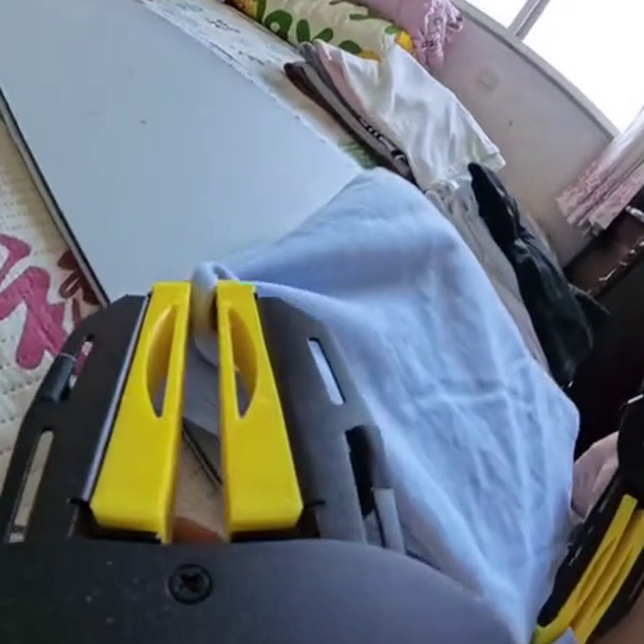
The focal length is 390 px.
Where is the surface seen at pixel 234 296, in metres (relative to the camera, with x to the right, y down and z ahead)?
(-0.025, -0.007, 0.110)

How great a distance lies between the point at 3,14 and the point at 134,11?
0.345 m

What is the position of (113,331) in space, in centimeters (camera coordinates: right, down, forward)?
(-5.2, 0.3, 8.8)

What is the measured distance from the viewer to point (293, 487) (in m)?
0.070

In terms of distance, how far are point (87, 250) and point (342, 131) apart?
2.038ft

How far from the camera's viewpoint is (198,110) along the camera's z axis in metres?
0.412

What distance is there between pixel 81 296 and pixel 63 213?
0.064 m

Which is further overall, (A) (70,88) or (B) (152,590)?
(A) (70,88)

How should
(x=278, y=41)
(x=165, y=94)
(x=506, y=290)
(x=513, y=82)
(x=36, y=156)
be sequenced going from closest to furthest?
(x=36, y=156)
(x=165, y=94)
(x=506, y=290)
(x=278, y=41)
(x=513, y=82)

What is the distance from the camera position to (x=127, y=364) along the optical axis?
0.083 metres

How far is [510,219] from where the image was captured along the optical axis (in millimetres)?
590

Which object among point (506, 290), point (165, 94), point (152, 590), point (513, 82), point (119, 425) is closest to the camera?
point (152, 590)

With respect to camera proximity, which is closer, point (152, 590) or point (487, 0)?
point (152, 590)

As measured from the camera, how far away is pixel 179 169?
0.314 meters

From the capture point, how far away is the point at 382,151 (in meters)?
0.679

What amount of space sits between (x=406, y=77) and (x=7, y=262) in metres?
0.859

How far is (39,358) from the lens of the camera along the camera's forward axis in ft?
0.524

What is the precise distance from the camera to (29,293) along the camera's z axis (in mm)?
174

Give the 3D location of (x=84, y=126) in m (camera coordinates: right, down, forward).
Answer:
(-0.204, -0.176, 0.274)

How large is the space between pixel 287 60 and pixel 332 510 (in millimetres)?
1164

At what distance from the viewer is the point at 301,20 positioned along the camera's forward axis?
115.4 cm

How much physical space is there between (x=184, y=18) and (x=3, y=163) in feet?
2.851

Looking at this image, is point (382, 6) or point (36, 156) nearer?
point (36, 156)
